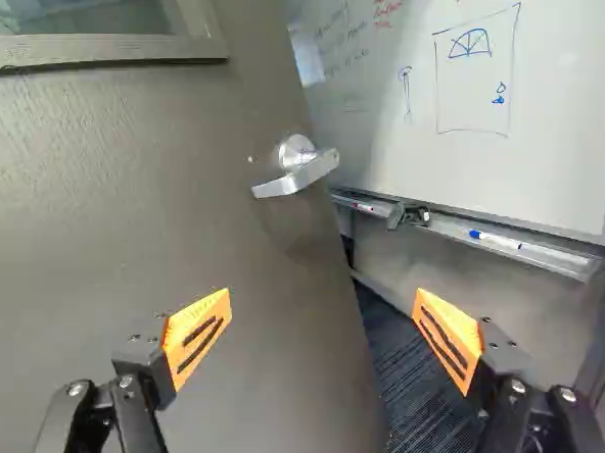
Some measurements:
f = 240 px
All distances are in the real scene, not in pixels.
distance the spot at (319, 126) to the spot at (177, 137): 1011 mm
the spot at (264, 178) distance from the spot at (71, 350): 269 mm
nearer to lens (the spot at (298, 318) / the spot at (227, 168)): the spot at (227, 168)
the spot at (71, 350) camera depth: 205 mm
camera depth of the spot at (303, 370): 438 mm
distant one of the spot at (264, 178), the spot at (177, 137): the spot at (264, 178)
the spot at (319, 126) range from camera: 1179 mm
estimated 3D distance, the spot at (303, 370) to the spot at (227, 168): 373 mm
